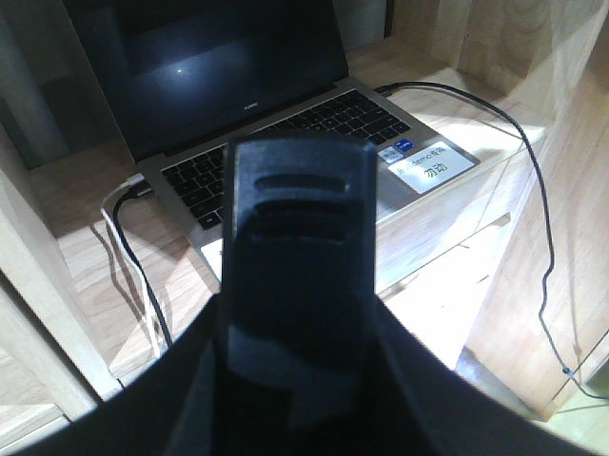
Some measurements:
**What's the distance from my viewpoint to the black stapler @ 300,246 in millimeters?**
94 mm.

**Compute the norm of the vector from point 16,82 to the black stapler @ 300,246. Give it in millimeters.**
558 mm.

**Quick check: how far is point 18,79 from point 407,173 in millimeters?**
444 mm.

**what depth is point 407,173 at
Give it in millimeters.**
476 mm.

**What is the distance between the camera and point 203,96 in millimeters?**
519 mm.

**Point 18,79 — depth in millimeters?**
530 mm.

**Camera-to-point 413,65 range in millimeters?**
649 mm.

